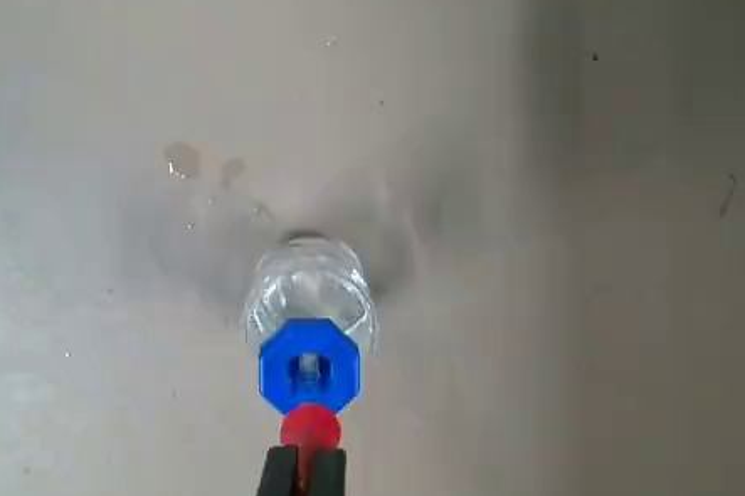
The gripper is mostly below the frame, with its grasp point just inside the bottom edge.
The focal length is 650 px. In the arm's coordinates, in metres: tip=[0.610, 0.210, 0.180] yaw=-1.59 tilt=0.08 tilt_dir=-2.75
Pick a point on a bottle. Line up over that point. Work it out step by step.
Bottle: pixel (306, 278)
Spot straight below the gripper: (314, 370)
Gap right in the picture ≈ -0.003 m
Gap up in the picture ≈ 0.023 m
Picture right, in the arm's axes = (cos(yaw), sin(yaw)) = (cos(-1.59), sin(-1.59)) = (-0.019, -1.000)
Picture up, in the arm's axes = (-sin(yaw), cos(yaw)) = (1.000, -0.019)
Move = gap right * picture right + gap up * picture up = -0.003 * (-0.019, -1.000) + 0.023 * (1.000, -0.019) = (0.023, 0.003) m
New position = tip + move = (0.610, 0.210) + (0.023, 0.003) = (0.633, 0.213) m
Distance to move = sqrt(0.023^2 + 0.003^2) = 0.023 m
Lined up before moving (within 0.02 m)? 0.023 >= 0.02, so no
